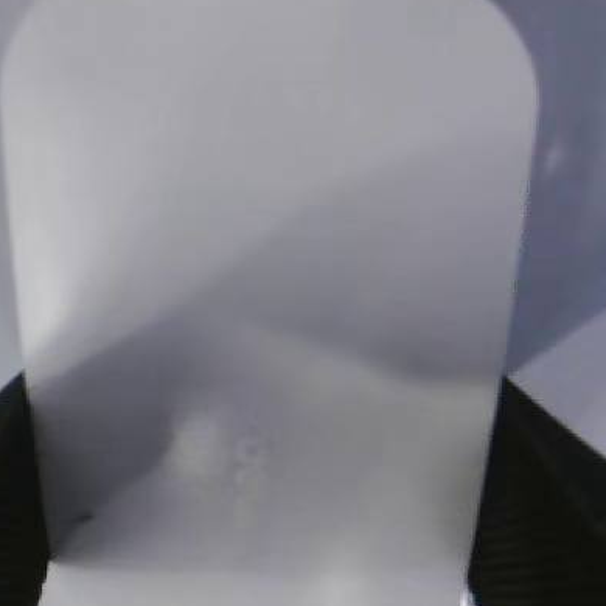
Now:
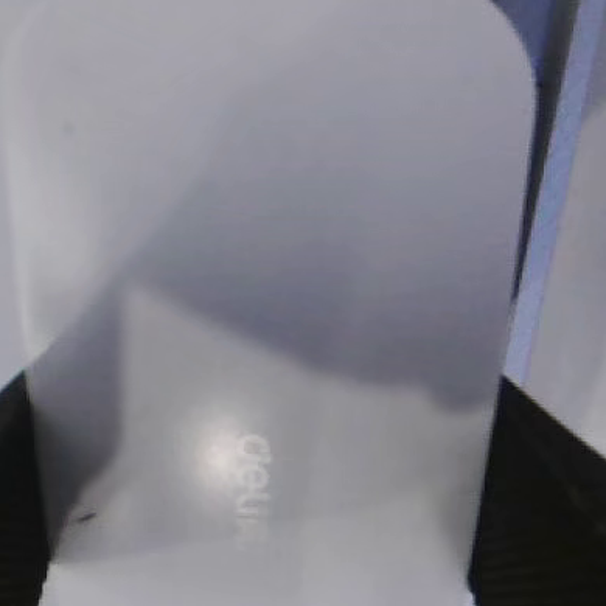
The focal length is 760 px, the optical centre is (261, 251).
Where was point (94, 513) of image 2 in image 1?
moved
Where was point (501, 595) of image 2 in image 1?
on the gripper
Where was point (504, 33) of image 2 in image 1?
moved
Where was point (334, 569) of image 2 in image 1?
out of view
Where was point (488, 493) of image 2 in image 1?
on the gripper
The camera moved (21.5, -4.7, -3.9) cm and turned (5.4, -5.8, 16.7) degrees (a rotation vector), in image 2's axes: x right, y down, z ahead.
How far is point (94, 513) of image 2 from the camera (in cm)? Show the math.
Match in image 1: it moved, so can't triangulate
Estimated depth ~ 11.0 cm
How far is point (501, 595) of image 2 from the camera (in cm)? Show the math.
Match in image 1: it moves with the camera, so can't triangulate
Estimated depth ~ 9.7 cm
